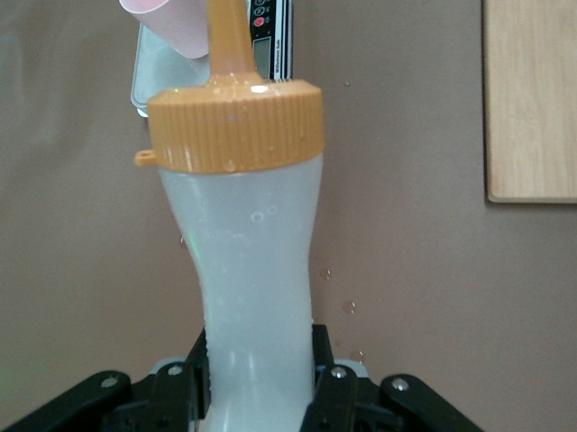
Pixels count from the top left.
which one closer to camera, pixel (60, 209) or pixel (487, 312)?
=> Closer: pixel (487, 312)
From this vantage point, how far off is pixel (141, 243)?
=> Approximately 41.5 centimetres.
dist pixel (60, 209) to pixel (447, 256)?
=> roughly 48.5 centimetres
